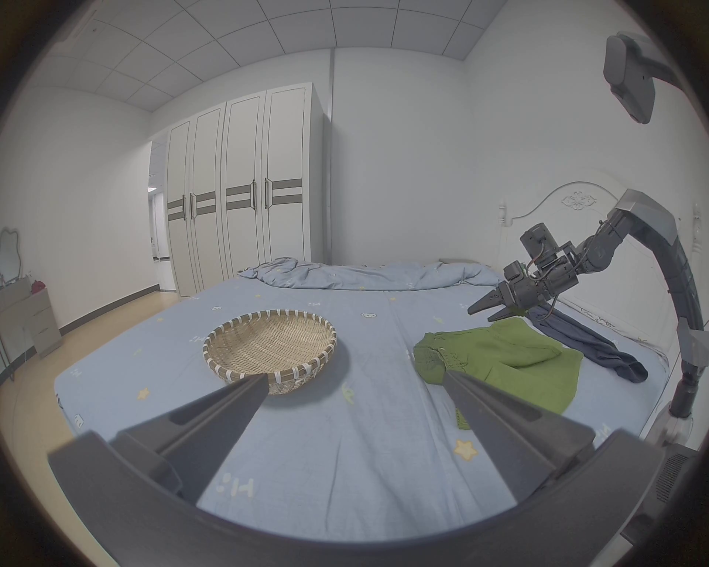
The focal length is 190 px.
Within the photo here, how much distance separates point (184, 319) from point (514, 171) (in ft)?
6.99

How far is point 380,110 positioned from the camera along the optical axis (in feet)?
4.92

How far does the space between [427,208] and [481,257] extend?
72.9 centimetres

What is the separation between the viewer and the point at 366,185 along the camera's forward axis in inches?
68.46

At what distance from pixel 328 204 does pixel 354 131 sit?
0.79m

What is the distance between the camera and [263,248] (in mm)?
1445

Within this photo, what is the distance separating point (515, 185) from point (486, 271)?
0.76 meters

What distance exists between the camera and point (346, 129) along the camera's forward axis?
1.58m

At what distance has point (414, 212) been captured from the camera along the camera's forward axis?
1791 millimetres

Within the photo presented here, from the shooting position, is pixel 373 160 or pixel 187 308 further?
pixel 373 160

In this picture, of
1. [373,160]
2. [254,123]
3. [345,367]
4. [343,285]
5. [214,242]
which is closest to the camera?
[345,367]

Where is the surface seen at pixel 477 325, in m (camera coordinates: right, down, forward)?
(0.406, 0.140, 0.561)

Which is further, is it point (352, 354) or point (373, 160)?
point (373, 160)

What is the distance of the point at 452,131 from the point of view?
59.21 inches

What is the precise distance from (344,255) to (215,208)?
1298 millimetres

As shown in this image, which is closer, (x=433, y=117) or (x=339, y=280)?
(x=339, y=280)

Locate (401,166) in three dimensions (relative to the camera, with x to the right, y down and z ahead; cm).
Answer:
(45.3, -114.5, 166.6)

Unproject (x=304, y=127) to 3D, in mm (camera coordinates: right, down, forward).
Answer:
(-390, -1178, 1165)

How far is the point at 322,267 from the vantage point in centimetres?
113.4

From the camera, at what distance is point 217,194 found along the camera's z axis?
131.6 cm

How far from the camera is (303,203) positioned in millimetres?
1336

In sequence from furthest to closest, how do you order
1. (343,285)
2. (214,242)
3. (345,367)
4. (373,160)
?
(373,160) > (214,242) > (343,285) > (345,367)

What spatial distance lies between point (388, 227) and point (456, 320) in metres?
1.42
